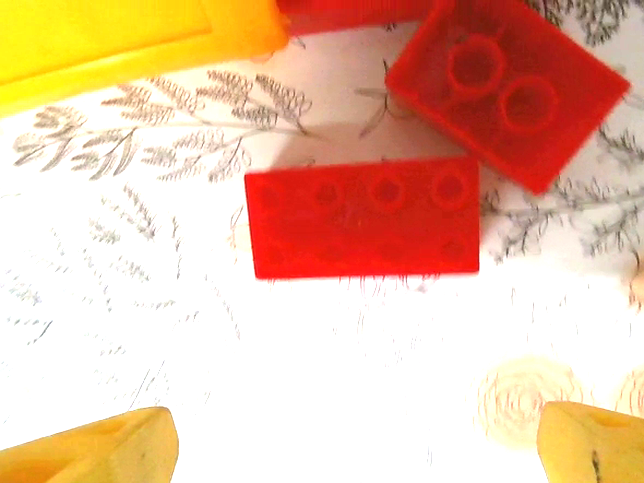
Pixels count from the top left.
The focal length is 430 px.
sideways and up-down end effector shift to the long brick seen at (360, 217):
Right: 0.1 centimeters and up: 3.4 centimeters.
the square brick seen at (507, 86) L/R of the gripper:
Right.
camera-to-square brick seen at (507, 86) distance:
10.1 centimeters.
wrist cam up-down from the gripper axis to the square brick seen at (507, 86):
Up: 6.7 centimeters.
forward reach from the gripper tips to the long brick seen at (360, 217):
3.9 centimeters.
